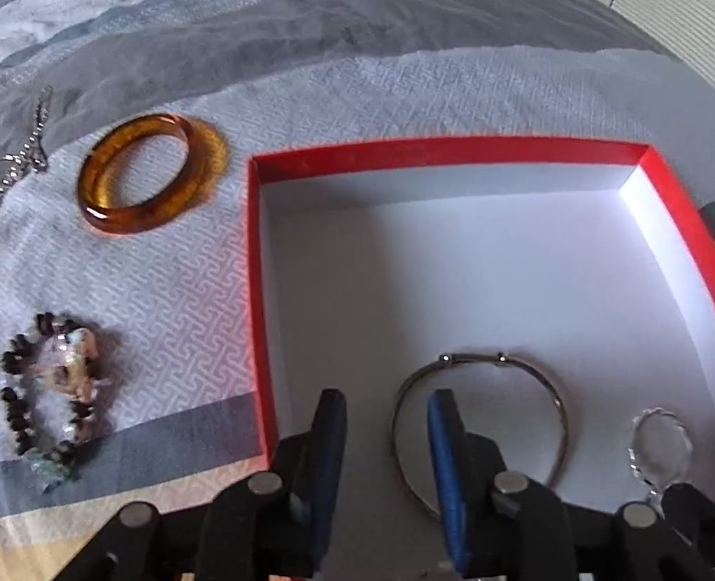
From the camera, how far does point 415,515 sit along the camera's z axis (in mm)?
131

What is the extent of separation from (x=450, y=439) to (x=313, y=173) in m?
0.12

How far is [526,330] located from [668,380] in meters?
0.08

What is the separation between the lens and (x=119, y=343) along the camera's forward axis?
0.506ft

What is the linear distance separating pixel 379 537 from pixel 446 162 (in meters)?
0.15

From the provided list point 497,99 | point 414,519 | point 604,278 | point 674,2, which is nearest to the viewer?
point 414,519

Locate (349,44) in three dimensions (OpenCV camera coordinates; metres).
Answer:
(-0.008, -0.168, 0.260)

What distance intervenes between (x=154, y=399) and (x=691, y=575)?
0.545 ft

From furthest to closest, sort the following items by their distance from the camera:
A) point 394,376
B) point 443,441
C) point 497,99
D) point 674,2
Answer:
point 674,2 > point 497,99 > point 394,376 > point 443,441

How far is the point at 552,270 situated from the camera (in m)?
0.18

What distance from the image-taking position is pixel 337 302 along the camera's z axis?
168 mm

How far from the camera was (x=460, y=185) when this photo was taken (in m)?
0.19

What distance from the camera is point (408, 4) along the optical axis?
12.21 inches

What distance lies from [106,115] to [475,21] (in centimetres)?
29.2

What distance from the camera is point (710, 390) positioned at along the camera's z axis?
151mm

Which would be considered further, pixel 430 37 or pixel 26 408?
pixel 430 37

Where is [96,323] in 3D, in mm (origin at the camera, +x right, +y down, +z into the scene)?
(-111, 14, 158)

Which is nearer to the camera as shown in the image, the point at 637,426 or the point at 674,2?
the point at 637,426

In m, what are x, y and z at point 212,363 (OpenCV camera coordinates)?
(-0.054, 0.027, 0.153)

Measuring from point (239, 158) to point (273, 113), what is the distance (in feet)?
0.12

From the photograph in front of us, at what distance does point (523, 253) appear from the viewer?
0.600 ft

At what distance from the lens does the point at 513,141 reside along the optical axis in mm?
169

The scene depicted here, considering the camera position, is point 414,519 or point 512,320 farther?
point 512,320
